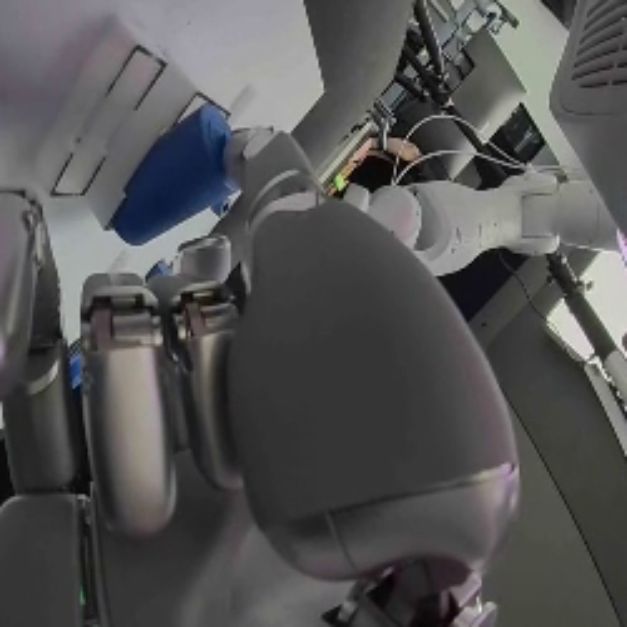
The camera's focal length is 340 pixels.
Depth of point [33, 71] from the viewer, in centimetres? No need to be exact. 7 centimetres
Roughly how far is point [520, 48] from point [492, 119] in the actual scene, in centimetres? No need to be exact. 166 centimetres
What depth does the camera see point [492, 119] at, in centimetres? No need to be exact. 135 centimetres
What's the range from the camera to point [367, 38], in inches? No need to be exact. 13 inches
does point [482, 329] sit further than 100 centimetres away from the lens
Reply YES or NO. YES
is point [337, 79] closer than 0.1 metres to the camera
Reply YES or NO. NO
